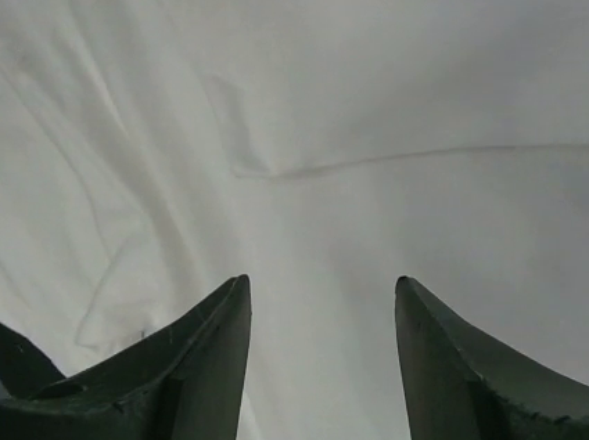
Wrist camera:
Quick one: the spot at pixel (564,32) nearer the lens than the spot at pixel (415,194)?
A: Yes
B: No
A

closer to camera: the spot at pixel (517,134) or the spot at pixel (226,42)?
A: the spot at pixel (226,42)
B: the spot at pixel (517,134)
B

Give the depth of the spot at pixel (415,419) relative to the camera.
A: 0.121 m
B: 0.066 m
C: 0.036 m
A

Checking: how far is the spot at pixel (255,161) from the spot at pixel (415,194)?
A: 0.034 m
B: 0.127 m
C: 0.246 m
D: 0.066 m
D

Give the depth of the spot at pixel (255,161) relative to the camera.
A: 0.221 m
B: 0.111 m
A

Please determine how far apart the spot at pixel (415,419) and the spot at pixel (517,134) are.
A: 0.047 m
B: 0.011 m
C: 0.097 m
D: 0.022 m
C

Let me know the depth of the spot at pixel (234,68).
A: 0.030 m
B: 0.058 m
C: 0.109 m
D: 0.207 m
D

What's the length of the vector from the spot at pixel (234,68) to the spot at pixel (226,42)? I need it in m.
0.010 m

